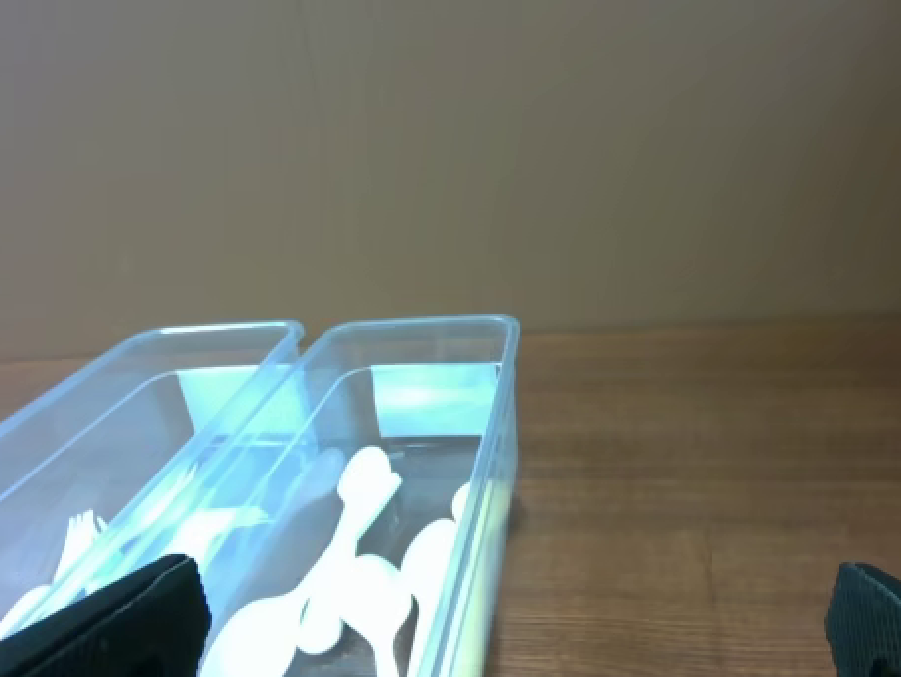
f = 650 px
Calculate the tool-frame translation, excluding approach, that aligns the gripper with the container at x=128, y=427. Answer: left: 264 millimetres, down: 152 millimetres
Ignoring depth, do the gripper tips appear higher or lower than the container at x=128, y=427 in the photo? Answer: lower
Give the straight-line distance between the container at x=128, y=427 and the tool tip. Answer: about 426 millimetres
